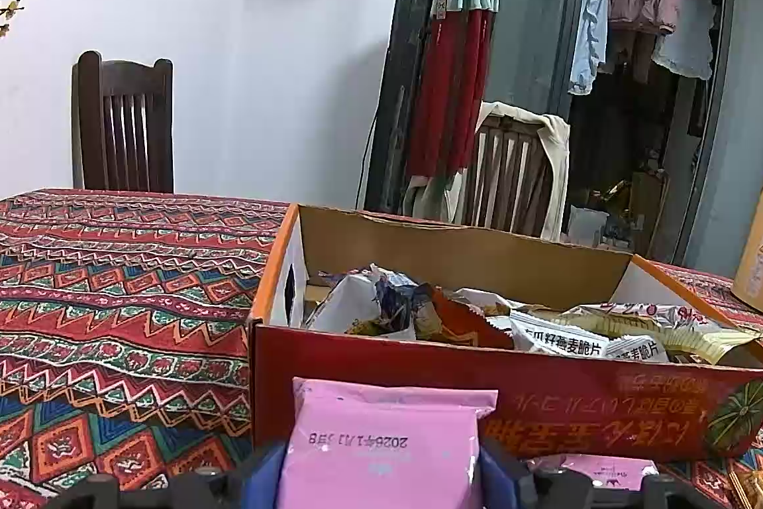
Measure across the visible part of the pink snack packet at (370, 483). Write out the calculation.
Real size ≈ 5.4 cm
Endpoints: (280, 479), (480, 489)
Apparent size = √((480 − 280)² + (489 − 479)²) = 200 px
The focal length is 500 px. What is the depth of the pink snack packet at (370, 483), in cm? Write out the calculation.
Distance from the camera = focal length × real size / apparent size = 500 × 5.4 / 200 = 13.5 cm
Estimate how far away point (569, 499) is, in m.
0.090
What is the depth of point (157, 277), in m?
0.395
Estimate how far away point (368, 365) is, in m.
0.205
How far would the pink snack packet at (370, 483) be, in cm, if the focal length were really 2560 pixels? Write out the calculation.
Distance from the camera = focal length × real size / apparent size = 2560 × 5.4 / 200 = 69.1 cm
